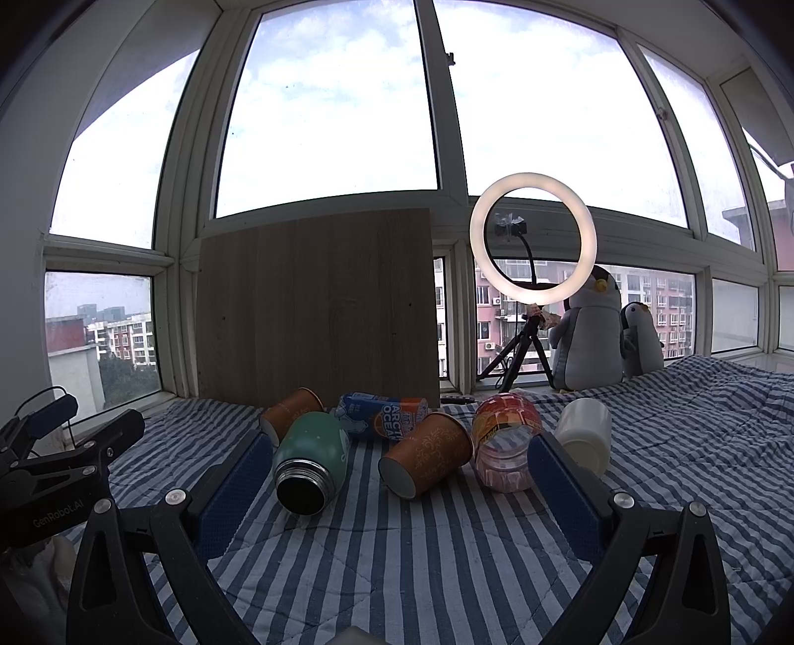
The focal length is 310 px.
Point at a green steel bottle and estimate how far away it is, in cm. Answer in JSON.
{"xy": [310, 457], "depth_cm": 26.2}
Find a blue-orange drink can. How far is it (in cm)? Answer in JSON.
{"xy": [385, 415], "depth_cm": 40.7}
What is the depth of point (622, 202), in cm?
63.8
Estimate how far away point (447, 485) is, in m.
0.30
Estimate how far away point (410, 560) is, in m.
0.20
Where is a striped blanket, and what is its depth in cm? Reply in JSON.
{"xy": [397, 571], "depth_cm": 18.3}
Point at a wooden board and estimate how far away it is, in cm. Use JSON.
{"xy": [318, 303], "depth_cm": 60.3}
